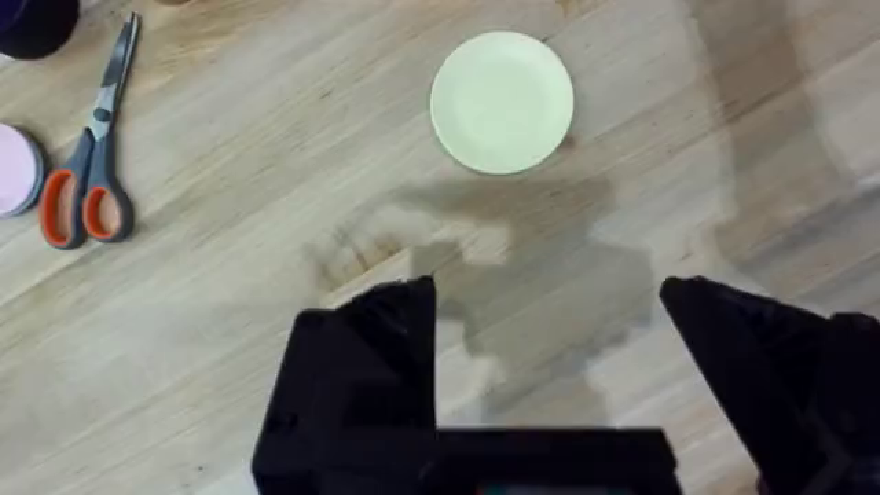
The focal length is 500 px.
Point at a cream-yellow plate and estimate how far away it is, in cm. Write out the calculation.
Location: (502, 94)
Opposite edges: (431, 103), (572, 103)
Span in the image = 572 − 431 = 141 px
Real span ≈ 11.4 cm
Distance from the camera = focal length × real span ÷ span in the image = 500 × 11.4 ÷ 141 = 40.4 cm
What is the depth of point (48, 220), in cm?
42.9
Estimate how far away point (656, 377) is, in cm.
40.8
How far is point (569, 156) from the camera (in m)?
0.41
